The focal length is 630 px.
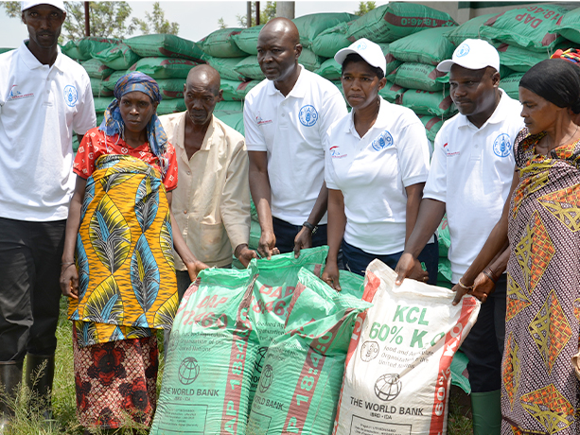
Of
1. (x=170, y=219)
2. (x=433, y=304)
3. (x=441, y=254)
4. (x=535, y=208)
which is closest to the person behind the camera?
(x=535, y=208)

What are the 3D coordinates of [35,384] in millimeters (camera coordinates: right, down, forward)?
(-1161, 762, 2915)

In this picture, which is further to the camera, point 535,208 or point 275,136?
point 275,136

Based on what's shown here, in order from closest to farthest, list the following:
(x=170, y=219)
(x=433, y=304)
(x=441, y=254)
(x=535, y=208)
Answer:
(x=535, y=208) → (x=433, y=304) → (x=170, y=219) → (x=441, y=254)

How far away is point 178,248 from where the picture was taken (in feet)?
9.21

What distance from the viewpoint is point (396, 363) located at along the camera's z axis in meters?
2.23

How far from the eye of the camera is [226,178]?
10.1 ft

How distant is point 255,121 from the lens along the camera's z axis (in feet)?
10.0

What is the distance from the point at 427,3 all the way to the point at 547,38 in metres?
1.72

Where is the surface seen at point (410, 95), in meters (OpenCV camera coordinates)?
(0.71, -0.71, 3.71)

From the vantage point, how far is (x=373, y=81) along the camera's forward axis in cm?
254

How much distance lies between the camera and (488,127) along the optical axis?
234cm

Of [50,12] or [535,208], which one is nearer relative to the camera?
[535,208]

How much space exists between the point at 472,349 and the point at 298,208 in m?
1.01

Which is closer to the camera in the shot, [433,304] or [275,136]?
[433,304]

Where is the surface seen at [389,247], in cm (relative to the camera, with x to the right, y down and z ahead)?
(41, 12, 262)

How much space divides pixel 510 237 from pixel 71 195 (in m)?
1.92

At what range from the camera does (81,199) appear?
2673 millimetres

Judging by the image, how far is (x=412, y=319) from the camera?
2310 mm

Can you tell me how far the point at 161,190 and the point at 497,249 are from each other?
4.49ft

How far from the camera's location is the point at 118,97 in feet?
8.79

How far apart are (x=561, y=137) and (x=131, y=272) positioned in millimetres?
1679

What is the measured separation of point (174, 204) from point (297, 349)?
3.41 feet
